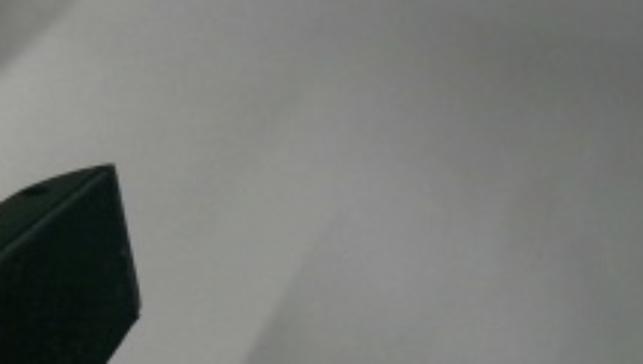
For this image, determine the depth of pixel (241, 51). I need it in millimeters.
About 181 millimeters from the camera.
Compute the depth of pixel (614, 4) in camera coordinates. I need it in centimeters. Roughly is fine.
It's roughly 18 centimeters from the lens.
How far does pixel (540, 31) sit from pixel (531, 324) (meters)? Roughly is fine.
~0.09 meters
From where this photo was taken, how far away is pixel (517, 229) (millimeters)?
Its depth is about 146 millimeters.
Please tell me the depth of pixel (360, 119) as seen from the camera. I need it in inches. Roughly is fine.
It's roughly 7 inches from the lens.
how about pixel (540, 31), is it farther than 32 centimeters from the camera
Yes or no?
No
